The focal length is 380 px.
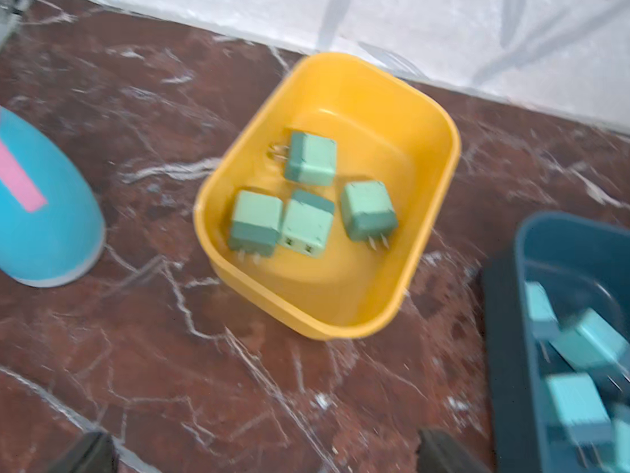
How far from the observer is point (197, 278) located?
314 mm

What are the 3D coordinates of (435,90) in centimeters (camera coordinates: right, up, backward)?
(14.2, 16.8, -49.1)

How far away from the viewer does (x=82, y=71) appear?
369mm

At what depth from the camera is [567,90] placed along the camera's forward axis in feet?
1.77

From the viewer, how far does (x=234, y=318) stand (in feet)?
1.01

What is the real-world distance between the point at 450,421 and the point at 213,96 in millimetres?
361

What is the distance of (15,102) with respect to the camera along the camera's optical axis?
334mm

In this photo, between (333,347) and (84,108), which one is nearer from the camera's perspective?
(333,347)

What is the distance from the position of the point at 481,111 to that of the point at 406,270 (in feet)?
0.96

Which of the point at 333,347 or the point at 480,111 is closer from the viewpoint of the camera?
the point at 333,347

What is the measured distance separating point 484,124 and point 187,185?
35.5cm

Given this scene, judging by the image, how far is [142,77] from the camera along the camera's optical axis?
386 millimetres

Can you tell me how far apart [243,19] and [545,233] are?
0.40 m

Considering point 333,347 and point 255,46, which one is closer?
point 333,347

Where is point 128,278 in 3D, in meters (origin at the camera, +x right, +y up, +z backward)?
(-0.155, -0.032, -0.298)

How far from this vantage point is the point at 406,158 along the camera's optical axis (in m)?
0.42

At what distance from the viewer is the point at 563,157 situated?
49.5cm
